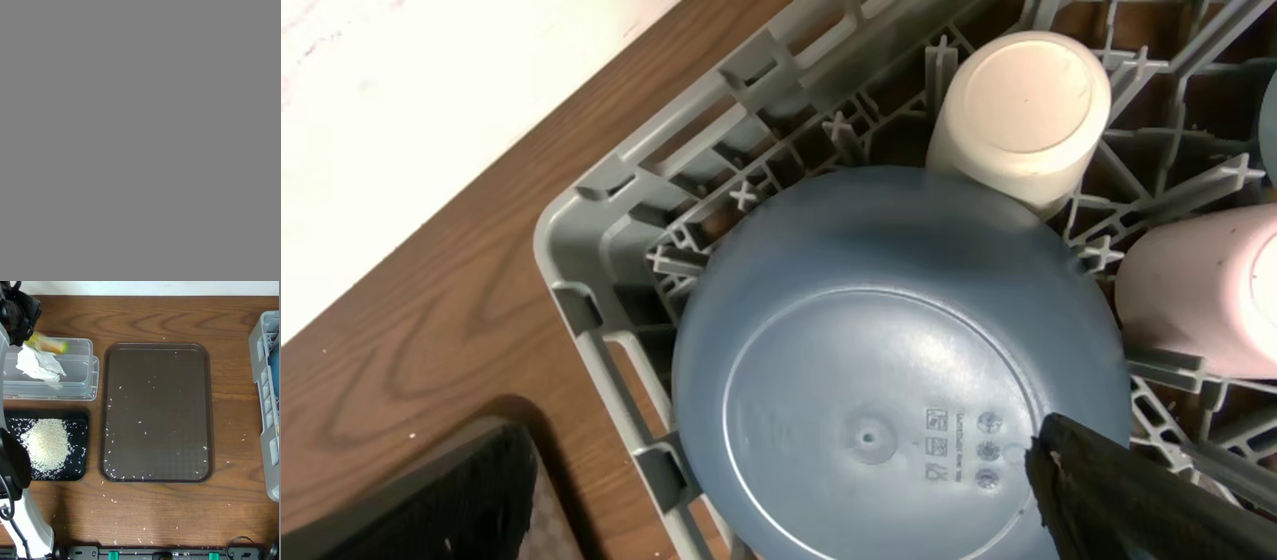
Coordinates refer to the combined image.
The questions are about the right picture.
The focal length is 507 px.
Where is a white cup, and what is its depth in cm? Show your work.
Position in the image: (1021, 110)
Edges: (995, 188), (1056, 34)
Apparent span = √((1056 − 995)² + (188 − 34)²) = 166 px
Physical span ≈ 5.9 cm
Depth = focal length × physical span / apparent span = 507 × 5.9 / 166 = 18.0 cm
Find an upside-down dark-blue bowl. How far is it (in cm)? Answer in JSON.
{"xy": [903, 391], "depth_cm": 17.7}
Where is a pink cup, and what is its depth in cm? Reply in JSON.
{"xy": [1216, 295], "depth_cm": 17.0}
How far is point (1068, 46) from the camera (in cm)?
18.1
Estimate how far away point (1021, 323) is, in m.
0.166
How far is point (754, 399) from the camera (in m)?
0.197
